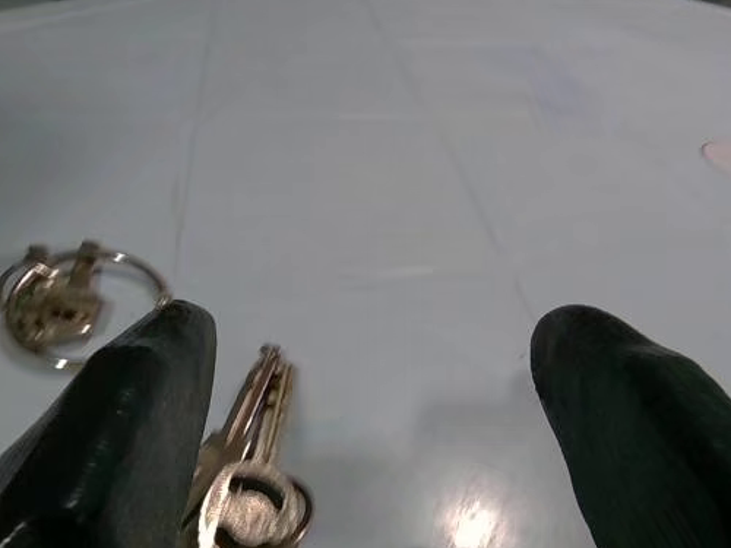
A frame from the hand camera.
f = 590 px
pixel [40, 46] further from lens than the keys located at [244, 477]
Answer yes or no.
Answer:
yes
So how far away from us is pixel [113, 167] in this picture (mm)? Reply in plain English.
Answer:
The camera's distance to pixel [113, 167] comes out to 220 millimetres.
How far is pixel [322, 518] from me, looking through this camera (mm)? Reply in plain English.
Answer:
The distance from the camera to pixel [322, 518] is 125 millimetres.
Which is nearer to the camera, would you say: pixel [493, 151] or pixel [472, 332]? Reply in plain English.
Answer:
Of pixel [493, 151] and pixel [472, 332], the one in front from the camera's view is pixel [472, 332].
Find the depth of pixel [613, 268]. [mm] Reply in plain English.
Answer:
Pixel [613, 268] sits 212 millimetres from the camera.
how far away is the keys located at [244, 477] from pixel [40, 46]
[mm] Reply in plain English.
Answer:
The distance separating pixel [40, 46] and the keys located at [244, 477] is roughly 278 millimetres.
